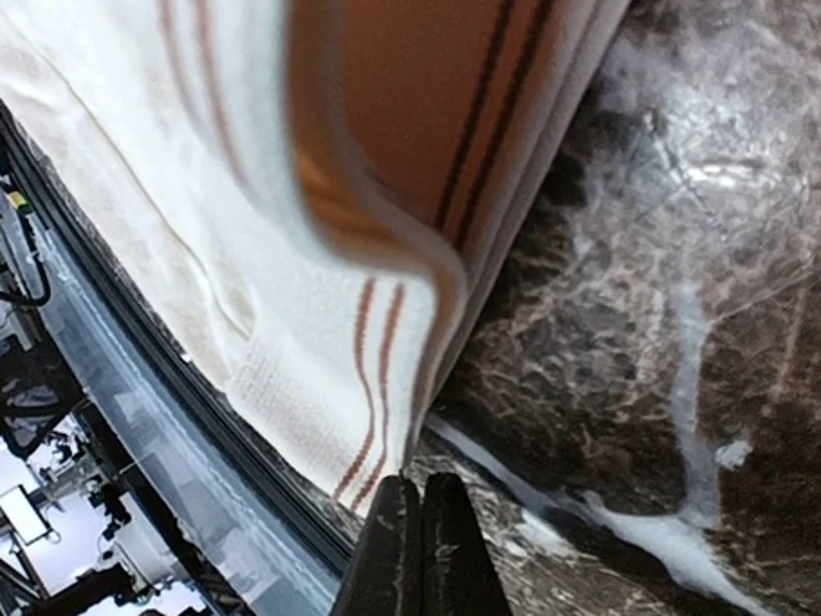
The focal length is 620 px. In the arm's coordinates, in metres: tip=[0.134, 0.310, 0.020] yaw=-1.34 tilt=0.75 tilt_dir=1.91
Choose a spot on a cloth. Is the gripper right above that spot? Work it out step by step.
Cloth: pixel (295, 22)
Going straight down, the gripper lands at: (468, 485)
Error right in the picture ≈ -0.017 m
Error up in the picture ≈ 0.078 m
Picture right, in the arm's axes = (cos(yaw), sin(yaw)) = (cos(-1.34), sin(-1.34)) = (0.229, -0.973)
Picture up, in the arm's axes = (-sin(yaw), cos(yaw)) = (0.973, 0.229)
Move = error right · picture right + error up · picture up = -0.017 · (0.229, -0.973) + 0.078 · (0.973, 0.229) = (0.072, 0.034) m
Target = tip + move = (0.134, 0.310) + (0.072, 0.034) = (0.206, 0.344) m
Distance to move = √(0.072² + 0.034²) = 0.080 m
Lined up (within 0.02 m)? 0.080 ≥ 0.02, so no
